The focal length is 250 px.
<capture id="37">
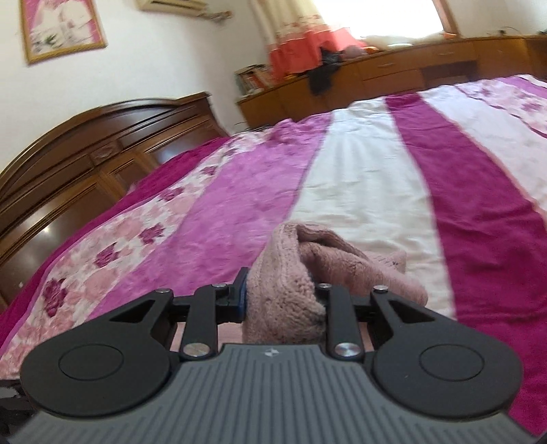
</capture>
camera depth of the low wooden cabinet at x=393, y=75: 170.6 cm
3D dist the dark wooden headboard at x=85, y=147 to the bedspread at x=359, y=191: 122.2 cm
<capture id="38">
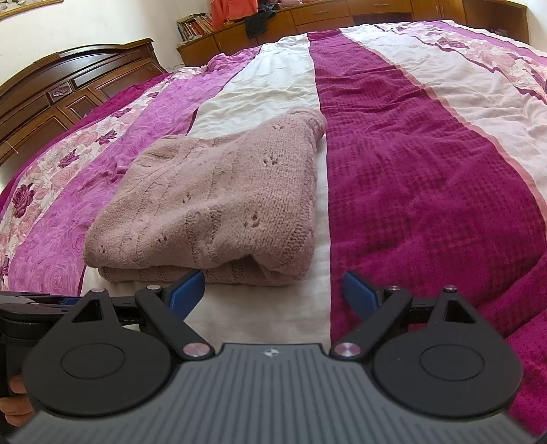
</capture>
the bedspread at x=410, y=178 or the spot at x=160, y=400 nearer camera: The spot at x=160, y=400
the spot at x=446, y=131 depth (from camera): 22.7 cm
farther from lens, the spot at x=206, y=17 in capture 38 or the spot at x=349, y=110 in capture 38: The spot at x=206, y=17 in capture 38
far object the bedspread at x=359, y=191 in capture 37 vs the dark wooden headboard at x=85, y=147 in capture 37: The dark wooden headboard
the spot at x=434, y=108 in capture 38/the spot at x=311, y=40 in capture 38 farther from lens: The spot at x=311, y=40 in capture 38
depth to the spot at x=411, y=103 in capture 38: 30.8 cm
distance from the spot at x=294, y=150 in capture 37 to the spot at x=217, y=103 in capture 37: 145.1 cm
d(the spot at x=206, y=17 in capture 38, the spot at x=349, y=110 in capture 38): 263.2 cm
